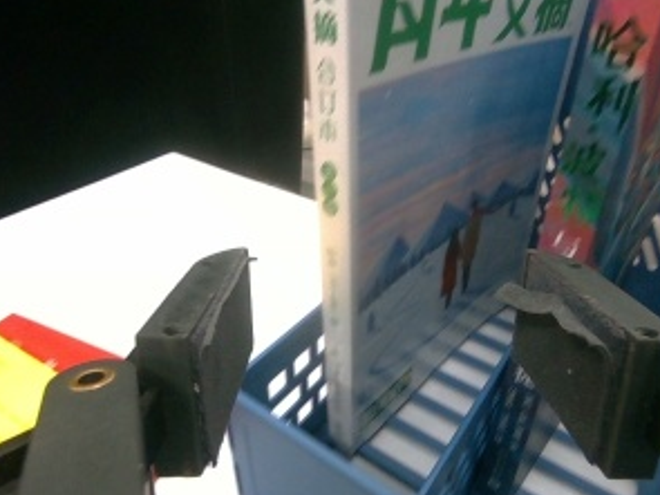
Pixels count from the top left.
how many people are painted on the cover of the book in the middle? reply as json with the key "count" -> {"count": 2}
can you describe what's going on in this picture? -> a gripper with two dark, worn jaws is reaching towards a book standing upright in a blue plastic holder. another colourful book with chinese writing is on the right, and there's a white table behind with something red and yellow on the left. the background at the top left is black.
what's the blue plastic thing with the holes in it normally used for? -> it's used for holding and organising things like books.
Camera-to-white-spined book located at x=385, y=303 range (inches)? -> Approx. 8.9 inches
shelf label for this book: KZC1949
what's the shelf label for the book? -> it's KZC1949
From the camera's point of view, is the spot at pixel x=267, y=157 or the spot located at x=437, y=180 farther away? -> The spot at pixel x=267, y=157
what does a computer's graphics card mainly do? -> renders images for the display
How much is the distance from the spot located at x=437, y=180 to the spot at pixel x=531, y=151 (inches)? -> Approx. 4.1 inches
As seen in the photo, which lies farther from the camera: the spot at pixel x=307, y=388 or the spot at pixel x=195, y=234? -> The spot at pixel x=195, y=234
